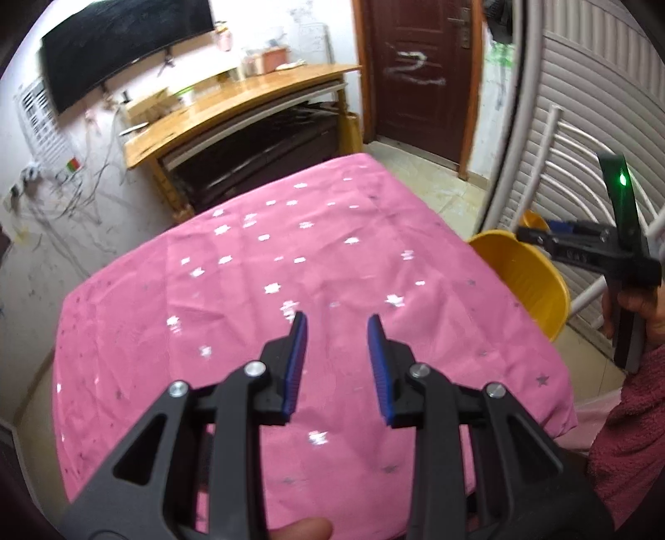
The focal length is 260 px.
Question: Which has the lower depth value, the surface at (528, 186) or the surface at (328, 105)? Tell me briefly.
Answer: The surface at (528, 186), it seems.

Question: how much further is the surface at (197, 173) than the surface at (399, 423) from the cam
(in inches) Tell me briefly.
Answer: by 36.1 inches

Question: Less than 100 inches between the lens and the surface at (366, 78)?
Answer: Yes.

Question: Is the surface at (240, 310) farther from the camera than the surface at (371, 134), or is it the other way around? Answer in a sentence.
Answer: The surface at (371, 134) is farther.

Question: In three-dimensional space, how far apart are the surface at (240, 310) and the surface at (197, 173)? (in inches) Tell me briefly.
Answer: Estimated: 40.8 inches.

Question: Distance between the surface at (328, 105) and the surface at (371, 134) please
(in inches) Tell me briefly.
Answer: roughly 25.8 inches

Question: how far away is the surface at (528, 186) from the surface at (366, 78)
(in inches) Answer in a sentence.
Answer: I get 61.7 inches.

